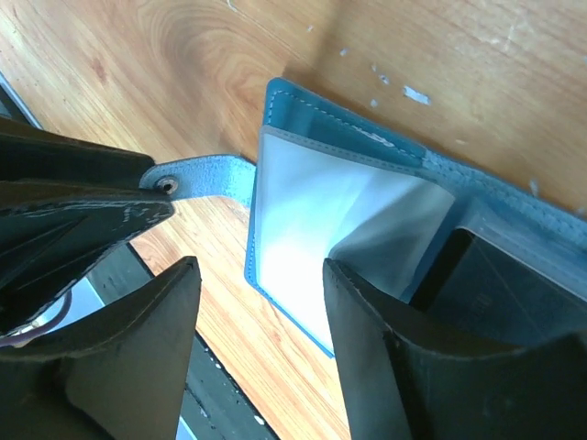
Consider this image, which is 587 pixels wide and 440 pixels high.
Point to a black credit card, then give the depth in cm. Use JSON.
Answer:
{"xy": [506, 284], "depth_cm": 9.7}

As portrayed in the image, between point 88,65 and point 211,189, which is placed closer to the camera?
point 211,189

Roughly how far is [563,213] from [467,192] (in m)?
0.021

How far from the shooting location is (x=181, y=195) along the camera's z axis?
16.8 cm

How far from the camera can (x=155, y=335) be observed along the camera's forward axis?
3.43 inches

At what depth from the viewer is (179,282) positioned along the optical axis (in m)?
0.112

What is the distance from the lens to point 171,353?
0.101m

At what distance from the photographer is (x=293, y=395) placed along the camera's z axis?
0.211m

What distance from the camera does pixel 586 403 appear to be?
3.6 cm

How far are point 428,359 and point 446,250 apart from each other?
0.170 ft

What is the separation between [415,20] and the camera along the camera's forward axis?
10.4cm

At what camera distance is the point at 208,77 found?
0.165 m

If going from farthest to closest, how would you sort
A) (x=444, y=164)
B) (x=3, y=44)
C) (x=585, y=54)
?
(x=3, y=44)
(x=444, y=164)
(x=585, y=54)

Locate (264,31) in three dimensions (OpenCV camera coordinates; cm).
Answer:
(-1.0, -6.6, 13.7)

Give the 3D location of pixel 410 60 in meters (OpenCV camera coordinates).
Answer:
(0.031, -0.043, 0.108)

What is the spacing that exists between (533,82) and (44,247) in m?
0.153

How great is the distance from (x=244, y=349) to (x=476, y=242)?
0.166m

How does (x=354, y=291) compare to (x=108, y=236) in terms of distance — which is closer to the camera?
(x=354, y=291)
